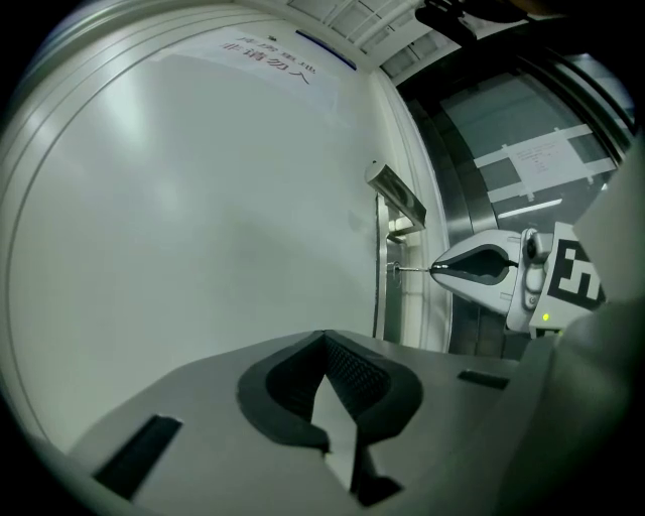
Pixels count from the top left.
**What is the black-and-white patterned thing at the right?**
A square fiducial marker

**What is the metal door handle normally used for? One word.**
Opening

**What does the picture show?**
A fisheye wrist view of a white door with a metal handle, with one gripper in the foreground and another at the right holding a thin metal item at the lock.

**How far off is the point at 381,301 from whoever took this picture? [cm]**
19.0 cm.

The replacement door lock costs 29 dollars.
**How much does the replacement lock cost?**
29 dollars

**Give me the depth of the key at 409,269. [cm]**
21.3 cm.

